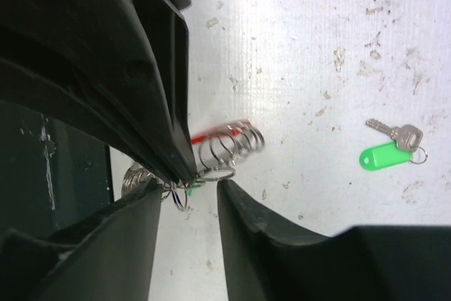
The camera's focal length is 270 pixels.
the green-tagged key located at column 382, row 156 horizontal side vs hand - right
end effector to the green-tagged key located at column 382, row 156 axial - 80 mm
